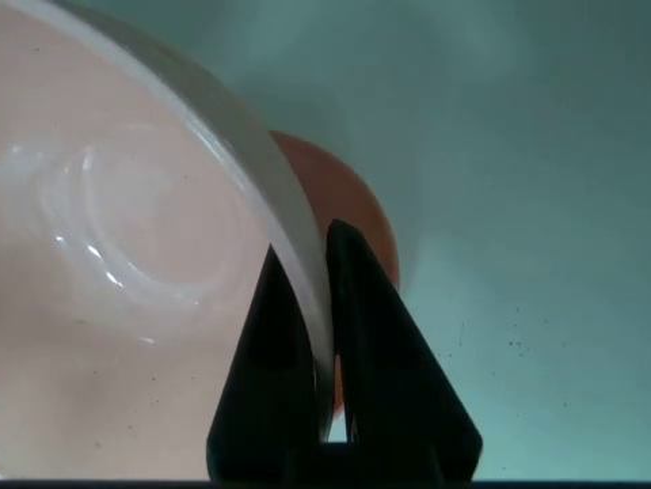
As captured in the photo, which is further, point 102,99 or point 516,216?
point 516,216

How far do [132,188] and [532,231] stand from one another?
16.1 centimetres

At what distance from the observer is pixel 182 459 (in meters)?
0.141

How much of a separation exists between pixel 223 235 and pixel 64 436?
0.092 meters

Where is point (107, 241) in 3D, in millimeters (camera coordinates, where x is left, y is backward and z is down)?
(79, -155, -1)

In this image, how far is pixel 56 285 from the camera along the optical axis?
157mm

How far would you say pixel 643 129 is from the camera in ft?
0.719

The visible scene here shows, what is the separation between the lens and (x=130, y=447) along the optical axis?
147mm

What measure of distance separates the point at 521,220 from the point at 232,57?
0.196 m

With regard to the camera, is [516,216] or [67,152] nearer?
[67,152]

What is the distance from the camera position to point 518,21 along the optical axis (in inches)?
10.65

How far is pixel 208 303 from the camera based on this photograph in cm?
15.4

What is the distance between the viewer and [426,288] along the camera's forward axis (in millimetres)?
189

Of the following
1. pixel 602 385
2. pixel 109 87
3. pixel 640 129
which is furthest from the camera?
pixel 640 129

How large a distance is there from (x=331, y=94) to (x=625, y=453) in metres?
0.208

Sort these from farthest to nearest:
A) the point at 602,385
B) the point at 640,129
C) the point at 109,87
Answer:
the point at 640,129, the point at 602,385, the point at 109,87

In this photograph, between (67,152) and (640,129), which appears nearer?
(67,152)

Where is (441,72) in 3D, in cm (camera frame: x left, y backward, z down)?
(-6.4, -25.4, -9.6)

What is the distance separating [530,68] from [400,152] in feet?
0.296

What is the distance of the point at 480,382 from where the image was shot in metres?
0.174

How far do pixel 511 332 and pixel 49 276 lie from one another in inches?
6.95

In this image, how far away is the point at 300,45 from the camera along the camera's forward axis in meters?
0.277

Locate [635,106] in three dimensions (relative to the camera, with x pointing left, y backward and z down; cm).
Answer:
(-15.0, -22.7, -6.7)
